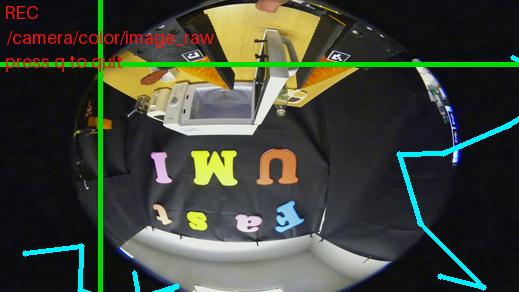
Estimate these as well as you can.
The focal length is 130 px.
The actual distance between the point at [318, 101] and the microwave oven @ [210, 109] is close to 85.4 cm.
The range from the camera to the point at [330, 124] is 89.1 cm.
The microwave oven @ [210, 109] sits 69.3 cm from the camera.
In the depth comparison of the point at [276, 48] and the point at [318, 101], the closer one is the point at [276, 48].
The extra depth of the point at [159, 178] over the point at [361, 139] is 17.2 cm.
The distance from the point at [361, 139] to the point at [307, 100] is 45.8 cm.
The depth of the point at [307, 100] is 71.8 cm.
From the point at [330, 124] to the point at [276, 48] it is 89.7 cm.
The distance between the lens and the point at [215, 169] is 92.5 cm.
